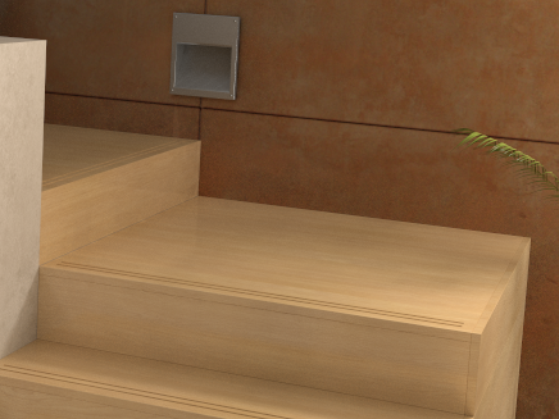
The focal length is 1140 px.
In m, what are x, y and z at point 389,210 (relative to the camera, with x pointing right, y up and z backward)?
(0.33, 0.00, -3.47)

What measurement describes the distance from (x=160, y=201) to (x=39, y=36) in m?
0.80

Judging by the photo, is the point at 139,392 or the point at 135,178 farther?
the point at 135,178

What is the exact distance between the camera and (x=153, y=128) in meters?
3.67

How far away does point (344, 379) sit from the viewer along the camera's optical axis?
253cm

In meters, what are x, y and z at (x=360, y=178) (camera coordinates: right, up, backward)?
(0.25, 0.09, -3.48)

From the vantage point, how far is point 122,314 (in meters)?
2.68

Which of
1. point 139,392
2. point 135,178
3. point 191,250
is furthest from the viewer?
point 135,178

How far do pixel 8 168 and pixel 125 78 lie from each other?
119 cm

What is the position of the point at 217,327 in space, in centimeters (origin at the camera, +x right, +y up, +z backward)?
(-14, -27, -261)

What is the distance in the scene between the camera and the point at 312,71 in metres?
3.46

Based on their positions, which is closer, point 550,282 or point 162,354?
point 162,354

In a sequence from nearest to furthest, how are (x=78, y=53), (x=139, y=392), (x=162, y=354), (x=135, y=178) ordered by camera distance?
(x=139, y=392), (x=162, y=354), (x=135, y=178), (x=78, y=53)

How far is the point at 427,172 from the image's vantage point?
341 cm

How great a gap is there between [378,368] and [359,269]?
42 centimetres

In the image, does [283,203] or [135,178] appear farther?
[283,203]

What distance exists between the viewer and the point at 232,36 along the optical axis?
350 cm

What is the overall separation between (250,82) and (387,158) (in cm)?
49

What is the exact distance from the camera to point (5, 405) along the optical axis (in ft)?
8.27

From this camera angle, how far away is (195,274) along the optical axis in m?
2.73

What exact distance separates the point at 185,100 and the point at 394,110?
681 millimetres

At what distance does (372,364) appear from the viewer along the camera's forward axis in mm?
2505

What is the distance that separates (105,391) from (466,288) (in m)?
0.89
